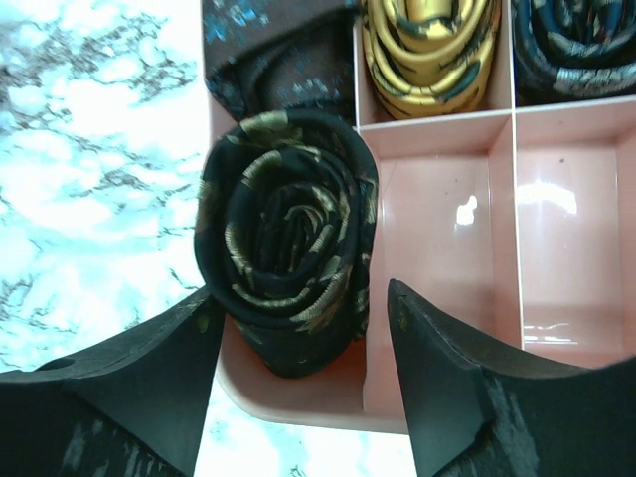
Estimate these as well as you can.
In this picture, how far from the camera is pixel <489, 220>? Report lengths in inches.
roughly 8.2 in
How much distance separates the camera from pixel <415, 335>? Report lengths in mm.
roughly 107 mm
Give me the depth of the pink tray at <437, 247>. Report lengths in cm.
roughly 21.6 cm
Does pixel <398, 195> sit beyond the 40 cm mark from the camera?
no
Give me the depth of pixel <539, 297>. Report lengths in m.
roughly 0.202 m
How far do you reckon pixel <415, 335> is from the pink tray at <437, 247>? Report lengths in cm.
roughly 11.8 cm
